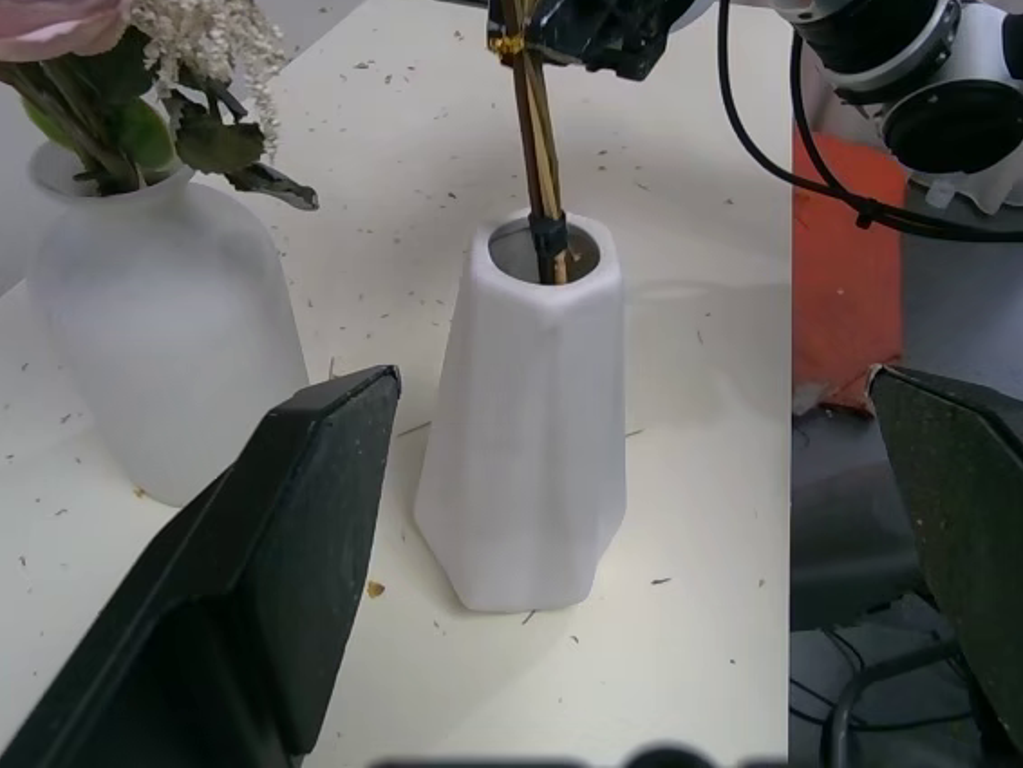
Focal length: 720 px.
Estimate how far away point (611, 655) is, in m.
0.25
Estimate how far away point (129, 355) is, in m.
0.22
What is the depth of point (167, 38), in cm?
14.3
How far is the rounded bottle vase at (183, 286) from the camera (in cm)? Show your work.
Physical size ≈ 7.6 cm
Edge pixels: (56, 355), (271, 239)
Apparent size = √((271 − 56)² + (355 − 239)²) = 244 px
Depth = focal length × physical size ÷ apparent size = 720 × 7.6 ÷ 244 = 22.4 cm
